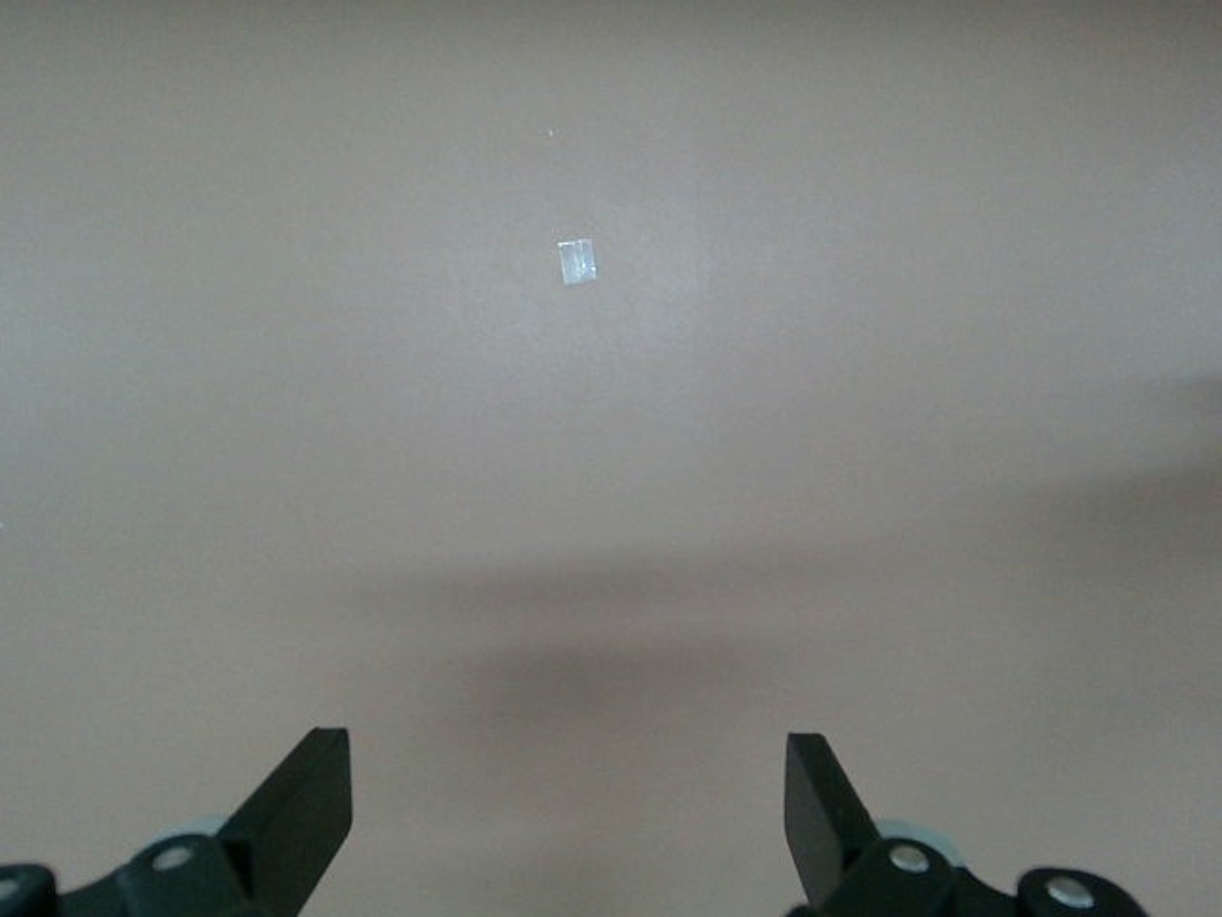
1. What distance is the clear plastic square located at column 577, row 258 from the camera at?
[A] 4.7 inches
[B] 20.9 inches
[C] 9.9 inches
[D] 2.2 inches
[B]
